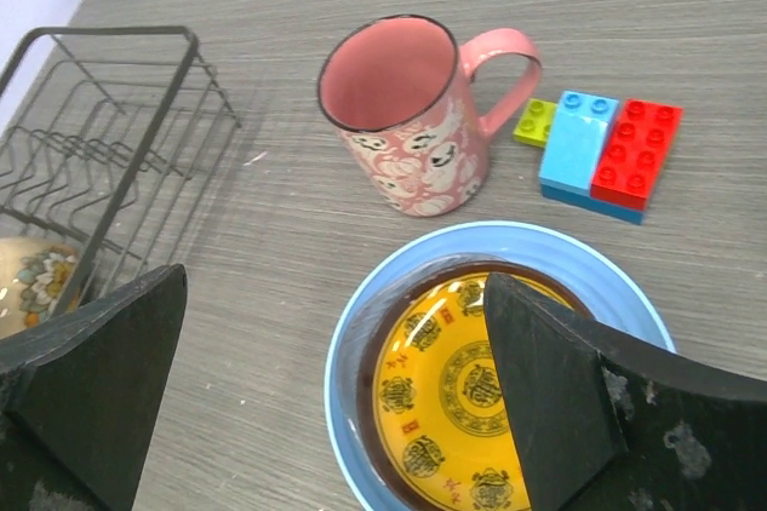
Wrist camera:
Which is farther from the robot gripper's fingertips: the yellow patterned plate at pixel (439, 438), or the pink mug at pixel (396, 73)?
Answer: the pink mug
Measured against the pink mug at pixel (396, 73), does the light blue plate at pixel (528, 245) sit left or right in the frame?
Answer: right
If the camera-carrying gripper advances 20 cm, do the fingertips stop short of the point even with the light blue plate at pixel (528, 245)? True or false?
Answer: false
To place the yellow patterned plate at pixel (439, 438) at the light blue plate at pixel (528, 245), would a person move it down or up in the picture?
Answer: up
